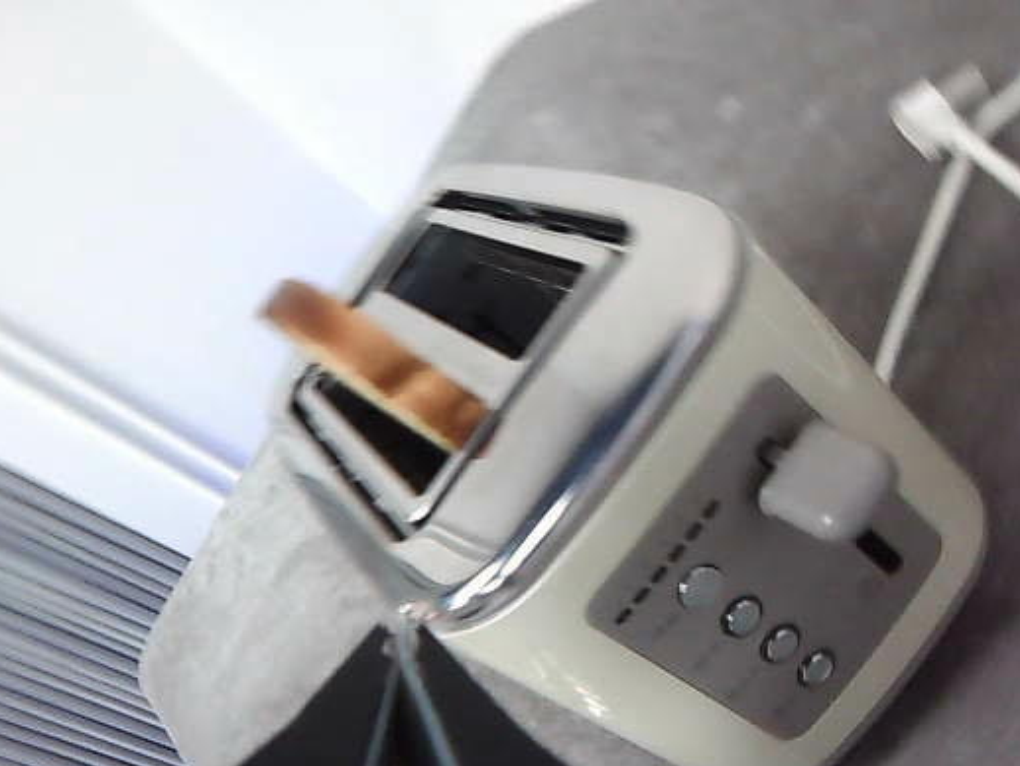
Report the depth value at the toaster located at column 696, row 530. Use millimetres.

242 millimetres

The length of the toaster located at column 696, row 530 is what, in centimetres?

28 centimetres

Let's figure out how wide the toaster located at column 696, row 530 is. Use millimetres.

138 millimetres

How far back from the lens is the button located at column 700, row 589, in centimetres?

25 centimetres

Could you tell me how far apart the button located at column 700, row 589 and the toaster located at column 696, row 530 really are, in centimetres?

2 centimetres

